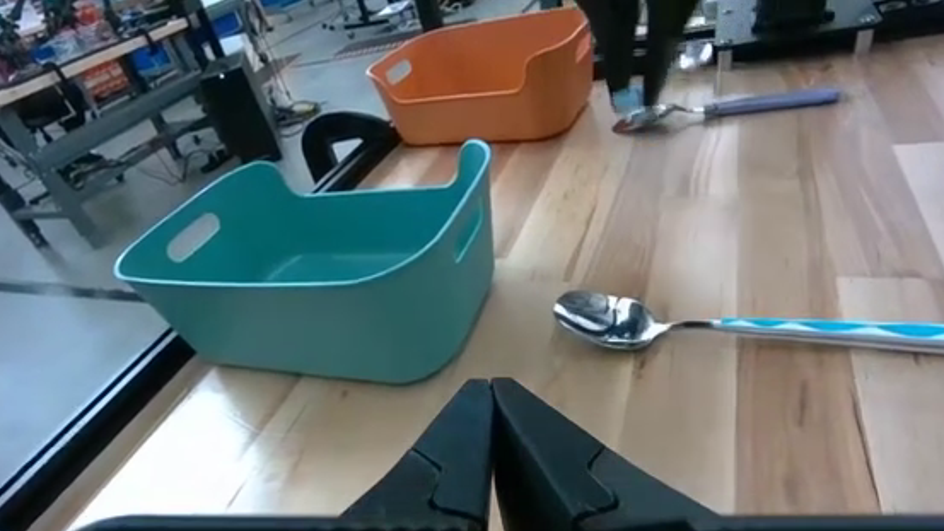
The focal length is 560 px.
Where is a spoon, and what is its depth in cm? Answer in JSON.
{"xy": [608, 320], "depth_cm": 27.1}
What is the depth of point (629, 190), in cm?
39.2
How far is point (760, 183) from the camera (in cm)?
35.7
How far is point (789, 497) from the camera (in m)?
0.196
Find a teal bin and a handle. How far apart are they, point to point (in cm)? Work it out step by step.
Teal bin: at (328, 284), depth ≈ 24.2 cm
Handle: at (939, 338), depth ≈ 22.2 cm
Offset in the image plane ≈ 25.3 cm
Depth offset = 24.2 - 22.2 = 2.0 cm
Distance = √(offset in the image plane² + depth offset²) = √(25.3² + 2.0²) = 25.4 cm
